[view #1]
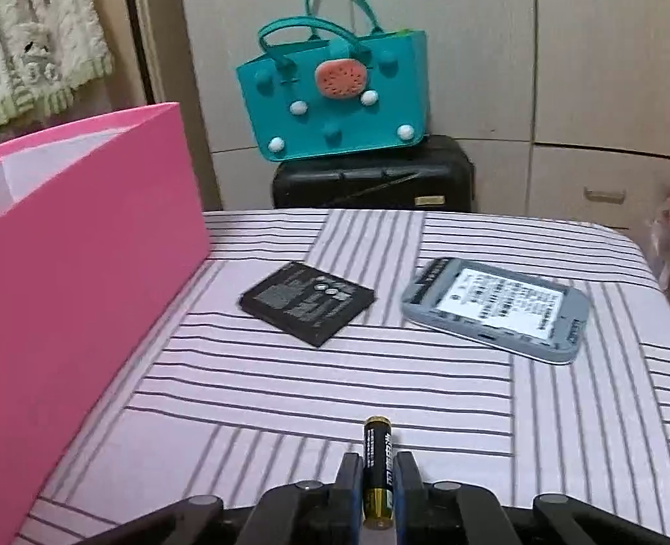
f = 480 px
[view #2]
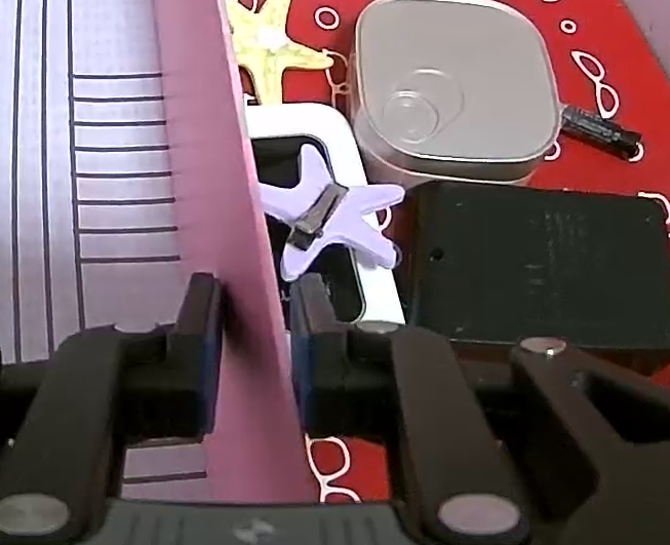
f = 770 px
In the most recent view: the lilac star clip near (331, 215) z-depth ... 22.8 cm.
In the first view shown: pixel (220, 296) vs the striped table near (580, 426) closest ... The striped table near (580, 426).
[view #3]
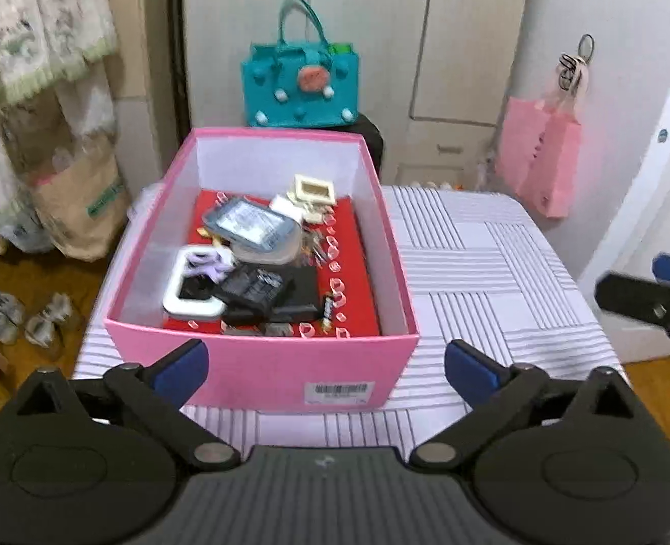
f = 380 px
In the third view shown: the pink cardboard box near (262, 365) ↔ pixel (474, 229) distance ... 39.7 cm.
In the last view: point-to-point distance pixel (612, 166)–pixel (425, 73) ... 66.4 cm.
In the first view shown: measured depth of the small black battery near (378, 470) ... 12.2 cm.
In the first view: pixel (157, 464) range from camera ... 19.5 cm.
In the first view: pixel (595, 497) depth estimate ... 15.5 cm.
